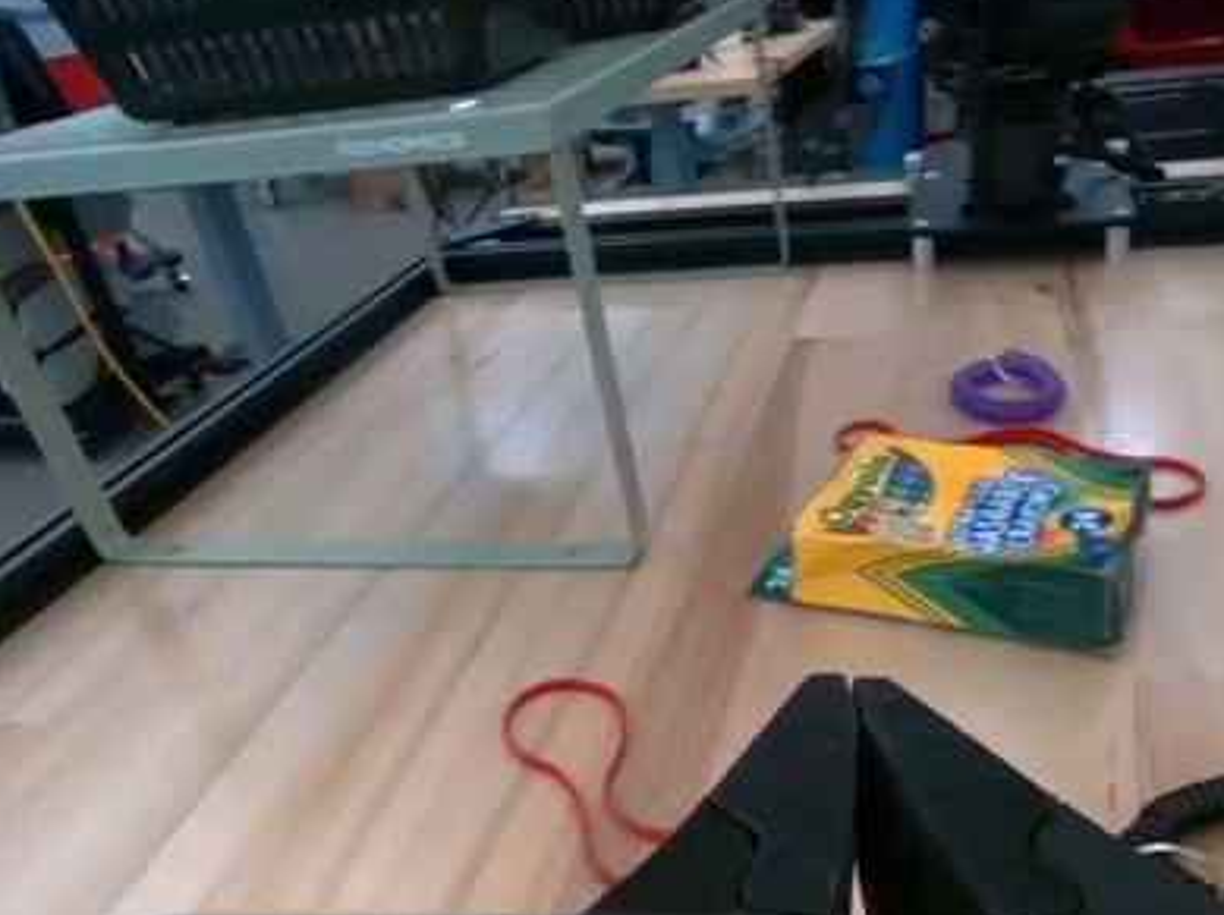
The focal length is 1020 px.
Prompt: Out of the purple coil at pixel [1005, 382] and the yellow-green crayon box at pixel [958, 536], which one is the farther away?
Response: purple coil

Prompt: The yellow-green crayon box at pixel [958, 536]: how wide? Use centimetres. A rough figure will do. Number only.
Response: 10

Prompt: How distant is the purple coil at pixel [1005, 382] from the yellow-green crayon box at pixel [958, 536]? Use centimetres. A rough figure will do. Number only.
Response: 15

